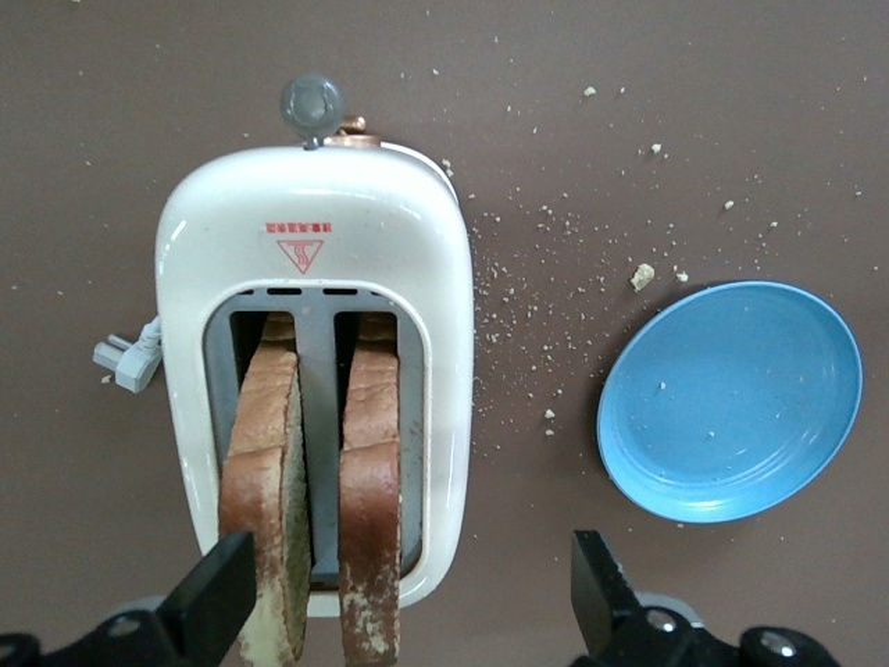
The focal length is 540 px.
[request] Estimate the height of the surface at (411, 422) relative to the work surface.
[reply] 157 mm
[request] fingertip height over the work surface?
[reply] 232 mm
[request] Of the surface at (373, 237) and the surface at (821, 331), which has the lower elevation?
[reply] the surface at (821, 331)
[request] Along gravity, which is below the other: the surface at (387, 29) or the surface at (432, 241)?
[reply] the surface at (387, 29)
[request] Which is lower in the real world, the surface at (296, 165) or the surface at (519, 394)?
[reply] the surface at (519, 394)
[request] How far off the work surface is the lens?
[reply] 366 mm
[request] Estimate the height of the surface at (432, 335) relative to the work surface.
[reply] 161 mm
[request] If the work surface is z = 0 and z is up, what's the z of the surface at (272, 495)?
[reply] 222 mm
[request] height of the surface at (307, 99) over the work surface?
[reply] 142 mm
